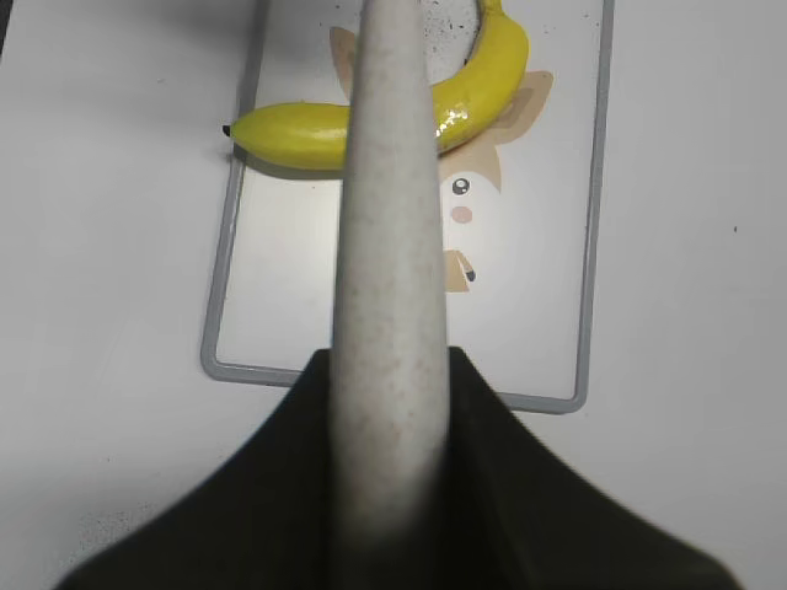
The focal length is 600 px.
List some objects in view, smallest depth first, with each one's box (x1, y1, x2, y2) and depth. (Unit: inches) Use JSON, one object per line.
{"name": "yellow banana", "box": [224, 0, 529, 170], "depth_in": 12.2}
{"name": "white tray", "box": [202, 0, 614, 413], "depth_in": 14.2}

